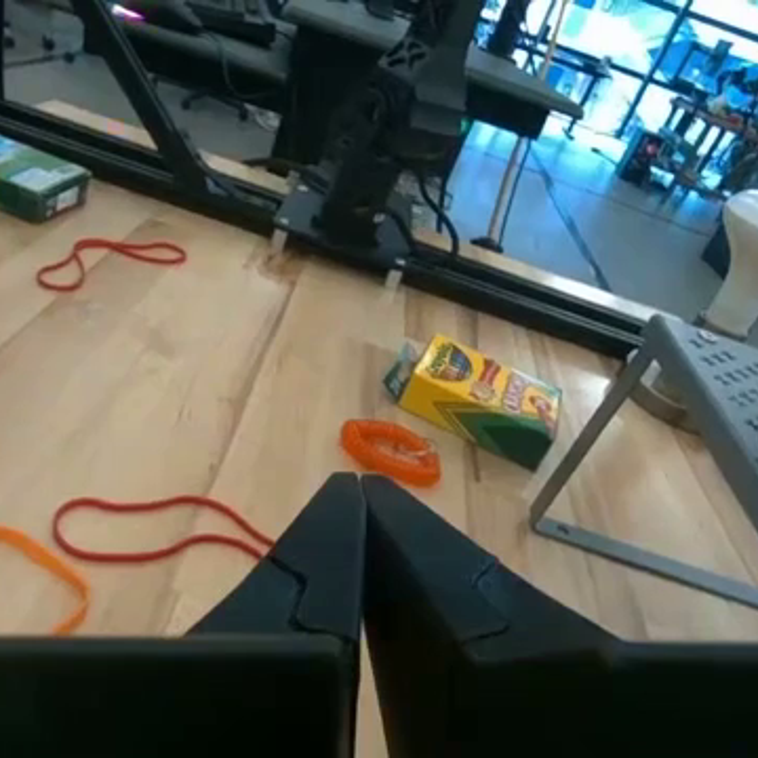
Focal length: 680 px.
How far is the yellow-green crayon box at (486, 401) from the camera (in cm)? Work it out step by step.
Real size ≈ 11.2 cm
Opposite edges: (398, 360), (554, 434)
Size in pixels = √((554 - 398)² + (434 - 360)²) = 173 px
Distance from the camera = focal length · real size / size in pixels = 680 · 11.2 / 173 = 44.0 cm
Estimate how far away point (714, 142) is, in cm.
423.5
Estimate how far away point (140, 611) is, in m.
0.27
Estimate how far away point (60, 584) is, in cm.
26.7
